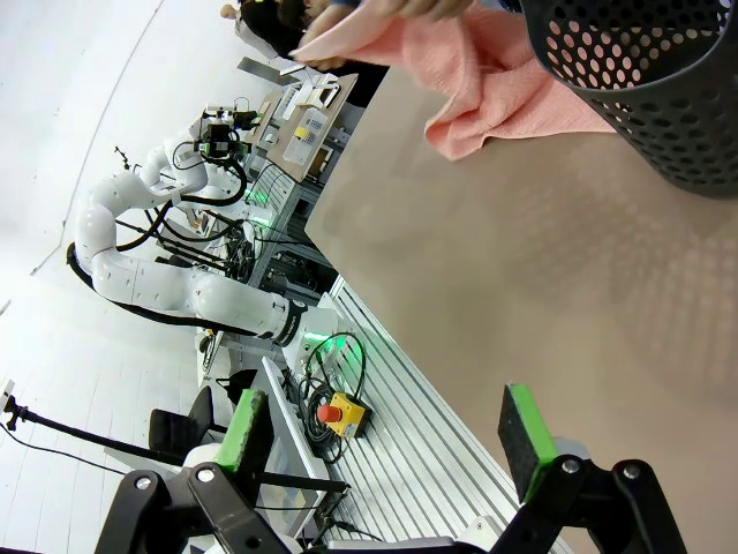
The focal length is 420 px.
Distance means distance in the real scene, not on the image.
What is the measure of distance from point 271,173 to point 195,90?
4.860ft

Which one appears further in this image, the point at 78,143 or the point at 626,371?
the point at 78,143

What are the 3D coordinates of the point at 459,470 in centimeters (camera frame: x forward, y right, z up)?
(63.6, 14.7, -30.8)

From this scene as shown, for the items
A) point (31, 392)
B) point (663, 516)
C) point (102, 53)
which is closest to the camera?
point (663, 516)

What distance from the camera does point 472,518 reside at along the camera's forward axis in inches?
22.63

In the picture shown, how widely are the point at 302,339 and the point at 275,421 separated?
0.285 m

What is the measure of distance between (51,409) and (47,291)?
1351 mm

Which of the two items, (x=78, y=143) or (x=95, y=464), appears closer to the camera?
(x=95, y=464)

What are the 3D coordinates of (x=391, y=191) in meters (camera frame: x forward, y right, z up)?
(0.842, 0.042, 0.193)

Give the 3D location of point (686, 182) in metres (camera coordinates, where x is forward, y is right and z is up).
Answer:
(0.307, 0.300, 0.097)

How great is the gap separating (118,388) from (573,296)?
11.692 feet

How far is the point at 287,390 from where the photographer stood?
47.80 inches

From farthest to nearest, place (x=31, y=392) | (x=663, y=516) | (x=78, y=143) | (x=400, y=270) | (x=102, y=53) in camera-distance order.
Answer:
(x=78, y=143), (x=102, y=53), (x=31, y=392), (x=400, y=270), (x=663, y=516)

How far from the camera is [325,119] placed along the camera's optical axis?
1.922 meters

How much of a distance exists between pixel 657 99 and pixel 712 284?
196mm

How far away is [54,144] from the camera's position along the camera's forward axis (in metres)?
2.772

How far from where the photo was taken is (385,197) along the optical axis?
2.790 ft

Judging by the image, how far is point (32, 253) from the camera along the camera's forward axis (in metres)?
3.088

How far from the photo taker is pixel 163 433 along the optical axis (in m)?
2.792

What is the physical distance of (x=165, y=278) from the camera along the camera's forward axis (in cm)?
90.6

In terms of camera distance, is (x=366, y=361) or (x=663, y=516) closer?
(x=663, y=516)

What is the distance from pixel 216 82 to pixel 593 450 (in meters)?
3.646

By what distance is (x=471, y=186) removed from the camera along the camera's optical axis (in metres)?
0.636
